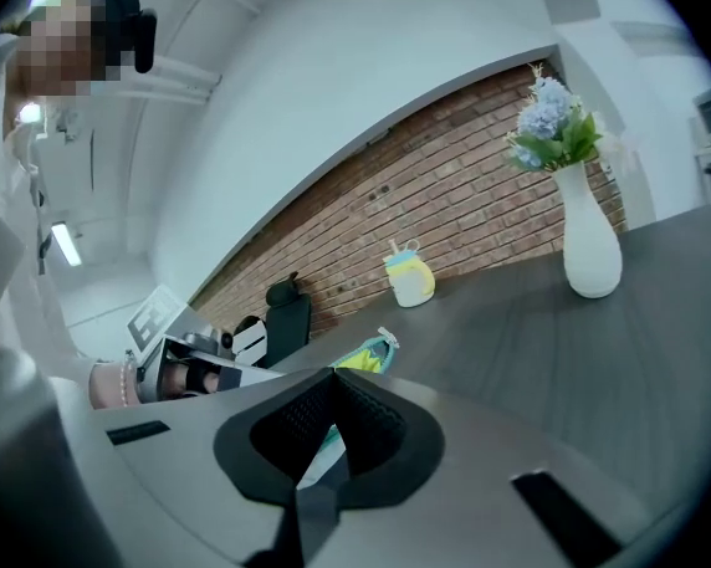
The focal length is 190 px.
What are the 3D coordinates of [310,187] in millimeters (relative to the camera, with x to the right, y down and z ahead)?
(-250, -549, 959)

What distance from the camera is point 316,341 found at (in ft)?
2.152

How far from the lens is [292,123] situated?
0.746m

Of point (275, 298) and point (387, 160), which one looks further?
point (275, 298)

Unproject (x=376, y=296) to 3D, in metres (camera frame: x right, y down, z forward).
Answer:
(0.110, 0.067, 1.000)

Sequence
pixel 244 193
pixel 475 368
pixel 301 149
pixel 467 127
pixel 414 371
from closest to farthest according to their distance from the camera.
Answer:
1. pixel 475 368
2. pixel 414 371
3. pixel 467 127
4. pixel 301 149
5. pixel 244 193

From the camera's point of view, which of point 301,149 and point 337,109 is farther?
point 301,149

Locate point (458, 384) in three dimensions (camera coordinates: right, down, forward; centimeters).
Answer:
(14.1, 13.7, 22.7)

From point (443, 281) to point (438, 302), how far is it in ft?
0.603

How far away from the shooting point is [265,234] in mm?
1193

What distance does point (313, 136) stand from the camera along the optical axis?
73.6 cm

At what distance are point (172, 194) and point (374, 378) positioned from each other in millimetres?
2706

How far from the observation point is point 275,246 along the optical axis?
1.186 m

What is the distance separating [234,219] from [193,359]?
1.319m

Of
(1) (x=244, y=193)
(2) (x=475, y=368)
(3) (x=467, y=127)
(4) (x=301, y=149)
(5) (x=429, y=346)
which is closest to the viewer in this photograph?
(2) (x=475, y=368)

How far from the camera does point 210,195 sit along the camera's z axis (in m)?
1.143

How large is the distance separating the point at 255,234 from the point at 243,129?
2.383 feet

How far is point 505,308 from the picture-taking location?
32.1 cm

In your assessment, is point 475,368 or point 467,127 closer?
point 475,368

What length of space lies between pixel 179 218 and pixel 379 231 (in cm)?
214.4

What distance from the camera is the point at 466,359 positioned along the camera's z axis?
26.2 centimetres

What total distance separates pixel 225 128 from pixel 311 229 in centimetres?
104.4

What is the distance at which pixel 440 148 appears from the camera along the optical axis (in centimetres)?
67.5
